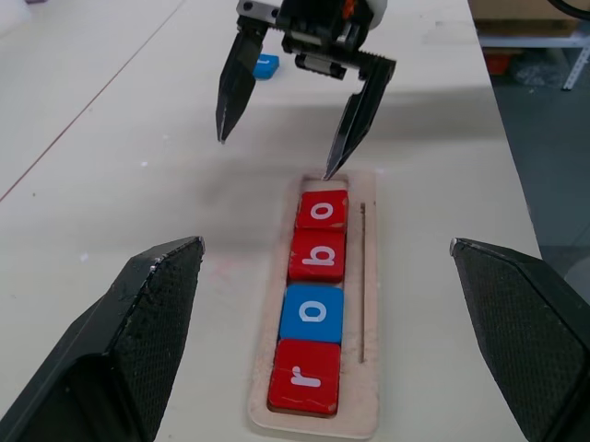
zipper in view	nope
